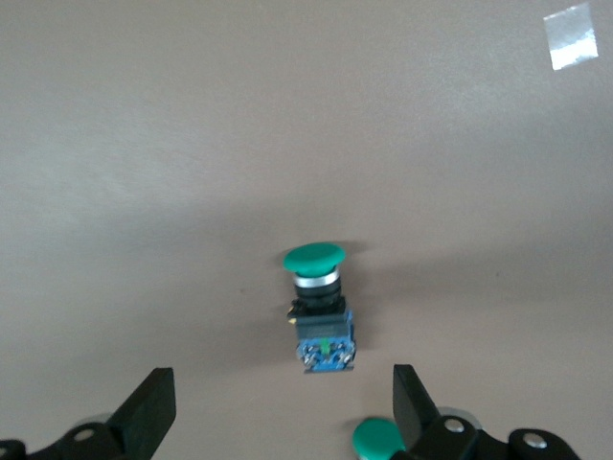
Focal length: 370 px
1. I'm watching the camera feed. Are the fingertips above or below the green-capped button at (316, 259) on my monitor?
The fingertips appear below the green-capped button at (316, 259) in the 2D image.
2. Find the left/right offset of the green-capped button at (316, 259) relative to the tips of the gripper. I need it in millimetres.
My estimate is 14 mm to the right.
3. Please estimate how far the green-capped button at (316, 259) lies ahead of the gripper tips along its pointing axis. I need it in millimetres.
65 mm ahead.
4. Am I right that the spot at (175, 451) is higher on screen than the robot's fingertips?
No.
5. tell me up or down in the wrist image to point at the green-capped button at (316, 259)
Go up.
